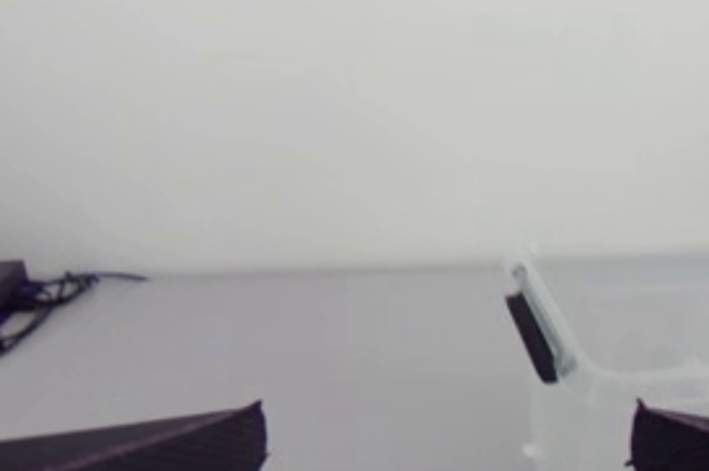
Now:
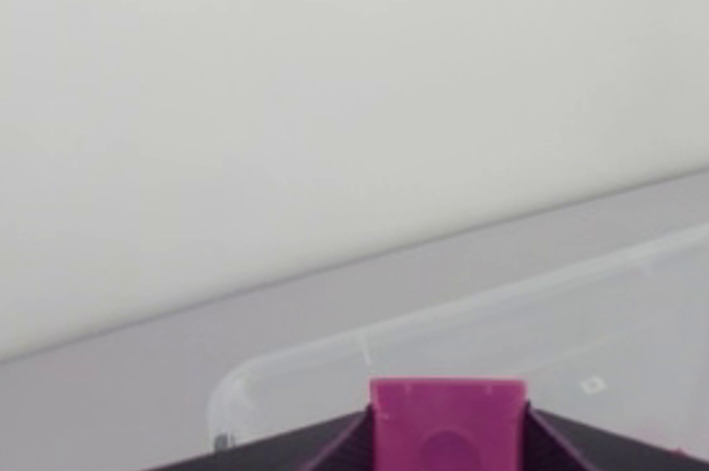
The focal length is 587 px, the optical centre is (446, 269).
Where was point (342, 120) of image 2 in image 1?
[537, 156]
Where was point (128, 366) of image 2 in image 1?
[332, 297]
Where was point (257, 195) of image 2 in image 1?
[463, 196]
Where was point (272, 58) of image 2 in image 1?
[500, 99]
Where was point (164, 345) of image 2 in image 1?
[364, 290]
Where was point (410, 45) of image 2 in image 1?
[594, 113]
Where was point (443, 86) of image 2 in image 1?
[611, 149]
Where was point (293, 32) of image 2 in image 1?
[518, 85]
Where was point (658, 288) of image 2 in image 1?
out of view
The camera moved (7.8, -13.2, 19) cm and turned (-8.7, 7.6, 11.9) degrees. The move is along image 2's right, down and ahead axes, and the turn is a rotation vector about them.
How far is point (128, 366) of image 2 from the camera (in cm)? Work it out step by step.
In image 1: (332, 297)
Lens distortion: too large to triangulate
Estimated depth ≈ 52.4 cm
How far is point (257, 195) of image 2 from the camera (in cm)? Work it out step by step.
In image 1: (463, 196)
Lens distortion: too large to triangulate
Estimated depth ≈ 56.8 cm
